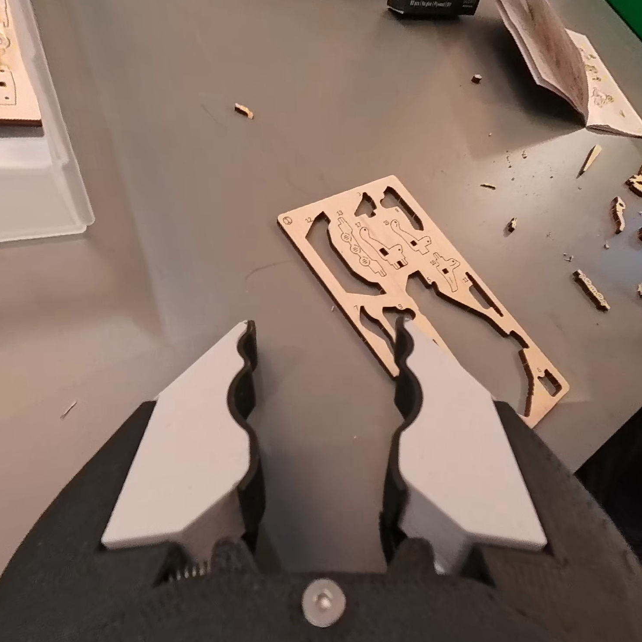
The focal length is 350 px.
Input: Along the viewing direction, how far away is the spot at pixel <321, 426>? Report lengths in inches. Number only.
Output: 5.9
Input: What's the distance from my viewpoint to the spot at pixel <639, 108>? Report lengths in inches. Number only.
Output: 15.7
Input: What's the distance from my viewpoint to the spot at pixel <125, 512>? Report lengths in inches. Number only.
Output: 2.4
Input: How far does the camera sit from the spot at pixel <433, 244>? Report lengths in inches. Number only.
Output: 8.5
